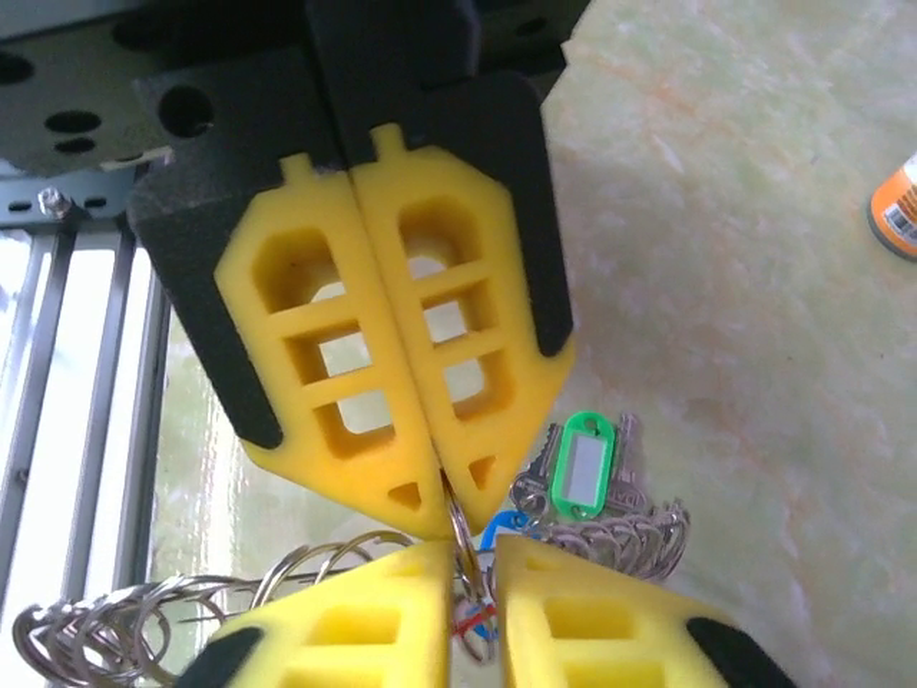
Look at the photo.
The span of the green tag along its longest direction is 1.7 inches.
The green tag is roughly 0.9 inches across.
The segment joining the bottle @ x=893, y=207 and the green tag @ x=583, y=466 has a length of 8.8 inches.
